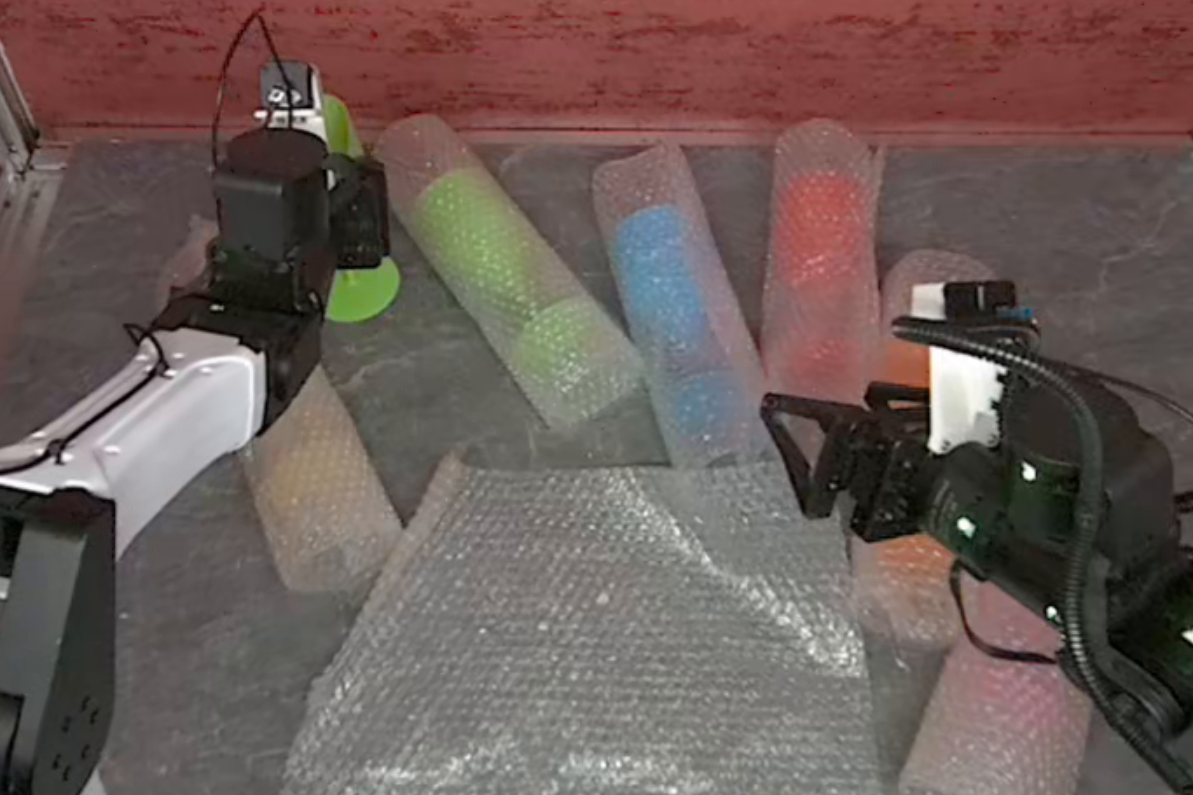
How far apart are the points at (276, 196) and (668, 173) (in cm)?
46.0
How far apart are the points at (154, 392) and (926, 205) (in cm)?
80.0
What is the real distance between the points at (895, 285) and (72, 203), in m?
0.76
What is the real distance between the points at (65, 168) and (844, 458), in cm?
86.8
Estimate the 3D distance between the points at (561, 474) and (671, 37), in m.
0.42
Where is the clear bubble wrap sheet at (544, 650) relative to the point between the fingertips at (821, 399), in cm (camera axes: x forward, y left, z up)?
13.7, 17.1, -19.5
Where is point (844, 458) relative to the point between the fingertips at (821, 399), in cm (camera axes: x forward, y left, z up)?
-9.6, 0.8, -2.1
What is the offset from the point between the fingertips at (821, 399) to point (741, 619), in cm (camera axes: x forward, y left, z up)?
15.8, 2.7, -17.9
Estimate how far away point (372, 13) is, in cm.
114.3
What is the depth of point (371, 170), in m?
0.86
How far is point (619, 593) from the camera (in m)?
0.94
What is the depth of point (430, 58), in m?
1.19
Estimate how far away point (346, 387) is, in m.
1.05
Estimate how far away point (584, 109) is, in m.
1.25
